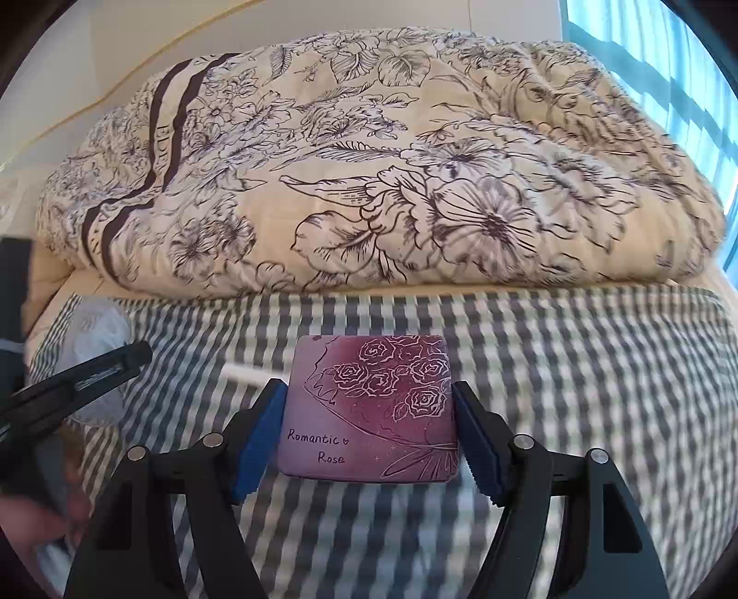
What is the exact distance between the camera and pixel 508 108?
267 millimetres

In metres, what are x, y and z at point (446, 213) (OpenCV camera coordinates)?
(0.058, -0.071, 0.197)

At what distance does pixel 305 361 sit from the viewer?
0.12 metres

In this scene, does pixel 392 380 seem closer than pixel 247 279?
Yes

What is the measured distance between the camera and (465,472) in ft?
0.45

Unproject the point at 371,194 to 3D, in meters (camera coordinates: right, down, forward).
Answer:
(0.002, -0.089, 0.208)

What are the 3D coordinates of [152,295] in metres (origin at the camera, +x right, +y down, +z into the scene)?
(-0.267, -0.017, 0.276)

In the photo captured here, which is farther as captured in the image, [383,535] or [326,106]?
[326,106]

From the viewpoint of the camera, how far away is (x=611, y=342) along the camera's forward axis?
0.17 meters

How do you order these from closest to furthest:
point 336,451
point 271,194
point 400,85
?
point 336,451 → point 271,194 → point 400,85

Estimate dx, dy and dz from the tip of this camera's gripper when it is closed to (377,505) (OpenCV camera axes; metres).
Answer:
(0.003, 0.076, 0.005)

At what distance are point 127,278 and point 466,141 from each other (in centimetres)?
43.2

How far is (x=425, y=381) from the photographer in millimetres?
111

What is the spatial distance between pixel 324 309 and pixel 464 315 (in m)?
0.11

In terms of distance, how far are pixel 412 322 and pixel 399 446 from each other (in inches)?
5.11

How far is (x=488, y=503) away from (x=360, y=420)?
0.326 ft

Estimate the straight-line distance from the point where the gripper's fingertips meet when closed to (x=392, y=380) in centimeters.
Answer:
2.0

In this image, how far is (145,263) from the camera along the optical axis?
0.25m

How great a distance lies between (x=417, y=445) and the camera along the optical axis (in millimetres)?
96

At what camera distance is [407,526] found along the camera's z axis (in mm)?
122

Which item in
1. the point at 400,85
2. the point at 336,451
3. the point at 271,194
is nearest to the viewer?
the point at 336,451

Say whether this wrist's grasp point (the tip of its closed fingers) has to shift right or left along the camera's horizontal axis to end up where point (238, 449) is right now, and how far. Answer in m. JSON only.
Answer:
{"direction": "left", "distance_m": 0.040}

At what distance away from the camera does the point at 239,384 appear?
20.2 cm

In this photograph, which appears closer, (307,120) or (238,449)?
(238,449)

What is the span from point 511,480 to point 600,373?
0.16 metres

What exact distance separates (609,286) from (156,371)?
43.9 cm

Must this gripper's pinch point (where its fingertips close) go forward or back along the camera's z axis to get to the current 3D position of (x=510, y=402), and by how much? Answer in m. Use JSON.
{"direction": "forward", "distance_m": 0.032}
